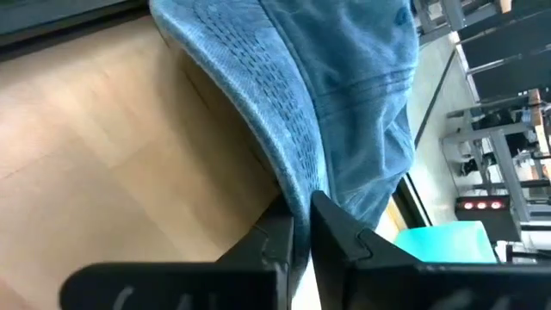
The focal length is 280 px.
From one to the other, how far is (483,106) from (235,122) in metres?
3.863

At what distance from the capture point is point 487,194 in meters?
3.224

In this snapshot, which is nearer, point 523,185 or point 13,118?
point 13,118

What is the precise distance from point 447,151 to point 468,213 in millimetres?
709

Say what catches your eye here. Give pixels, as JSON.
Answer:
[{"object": "blue hat", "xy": [345, 95]}]

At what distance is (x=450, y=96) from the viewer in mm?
3169

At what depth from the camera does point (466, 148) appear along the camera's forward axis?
3329 mm

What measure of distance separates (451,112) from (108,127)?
12.035ft

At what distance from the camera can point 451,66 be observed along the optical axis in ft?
10.906

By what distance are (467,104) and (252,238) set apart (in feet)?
14.316

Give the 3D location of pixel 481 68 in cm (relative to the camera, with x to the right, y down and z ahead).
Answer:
(288.2, -125.8, 388.8)

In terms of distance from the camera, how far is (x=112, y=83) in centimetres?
11.5

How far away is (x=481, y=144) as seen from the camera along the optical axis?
322.5 cm

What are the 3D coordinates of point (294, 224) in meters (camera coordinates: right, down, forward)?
(0.005, 0.019, 0.079)

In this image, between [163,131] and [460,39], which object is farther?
[460,39]

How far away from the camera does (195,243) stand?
5.10 inches

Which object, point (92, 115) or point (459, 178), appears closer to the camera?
point (92, 115)

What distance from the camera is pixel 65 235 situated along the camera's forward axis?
0.098 m
